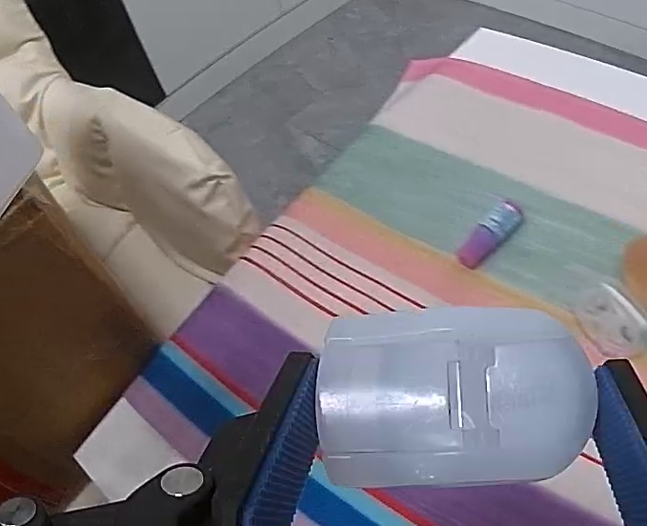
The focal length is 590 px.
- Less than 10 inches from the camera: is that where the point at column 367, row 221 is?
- no
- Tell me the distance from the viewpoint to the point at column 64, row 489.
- approximately 413 millimetres
